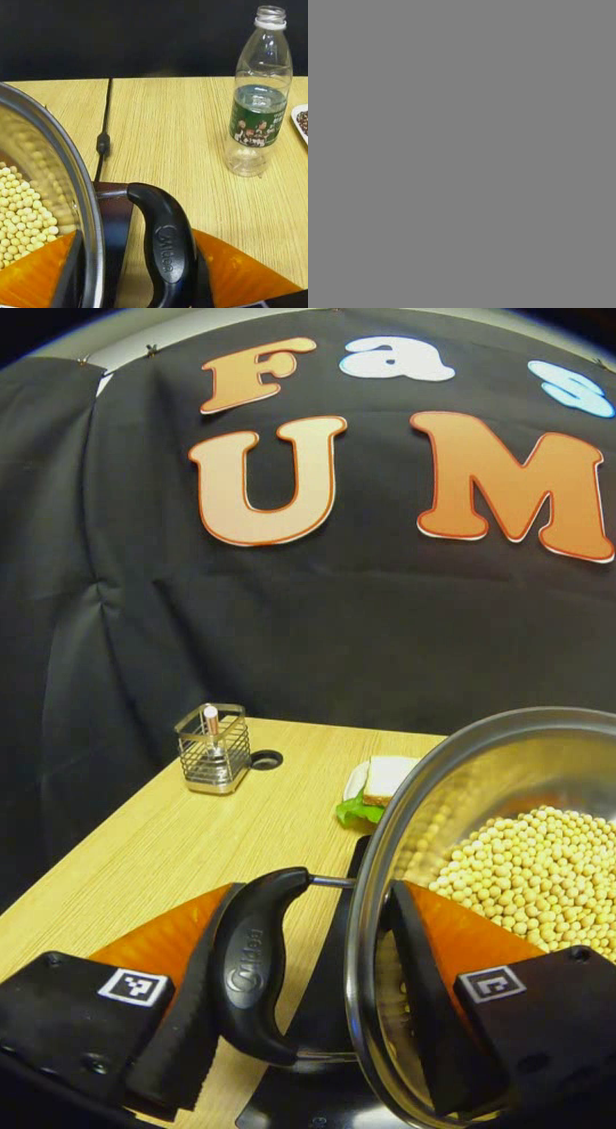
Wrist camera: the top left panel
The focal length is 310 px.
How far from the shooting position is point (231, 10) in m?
0.547

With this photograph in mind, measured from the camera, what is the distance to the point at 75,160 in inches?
5.86

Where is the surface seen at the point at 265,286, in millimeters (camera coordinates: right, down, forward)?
(38, 51, 91)

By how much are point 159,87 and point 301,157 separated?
0.310 metres

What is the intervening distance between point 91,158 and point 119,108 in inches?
5.55

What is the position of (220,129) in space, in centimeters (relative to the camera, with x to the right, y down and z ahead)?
(10.5, -4.3, 47.0)

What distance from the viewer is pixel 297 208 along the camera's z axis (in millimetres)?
338

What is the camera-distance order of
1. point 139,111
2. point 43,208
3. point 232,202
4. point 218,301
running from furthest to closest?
point 139,111, point 232,202, point 43,208, point 218,301

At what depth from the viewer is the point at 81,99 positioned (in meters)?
0.574

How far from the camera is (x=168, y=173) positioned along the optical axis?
40.2 cm

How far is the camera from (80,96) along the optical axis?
0.585 meters

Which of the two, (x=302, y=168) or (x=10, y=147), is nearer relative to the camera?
(x=10, y=147)

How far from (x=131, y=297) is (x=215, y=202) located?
157mm

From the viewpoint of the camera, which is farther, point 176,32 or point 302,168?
point 176,32

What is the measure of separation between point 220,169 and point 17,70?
57.0cm

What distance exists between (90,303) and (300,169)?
14.20 inches

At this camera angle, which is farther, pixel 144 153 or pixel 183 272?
pixel 144 153

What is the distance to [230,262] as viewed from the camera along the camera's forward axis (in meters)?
0.112

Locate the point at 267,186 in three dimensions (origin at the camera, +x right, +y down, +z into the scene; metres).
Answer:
(0.143, 0.048, 0.370)

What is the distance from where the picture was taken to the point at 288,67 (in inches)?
10.79

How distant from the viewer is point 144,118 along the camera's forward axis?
1.639 feet

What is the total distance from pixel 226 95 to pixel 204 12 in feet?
0.653

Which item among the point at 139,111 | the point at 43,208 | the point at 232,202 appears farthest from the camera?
the point at 139,111
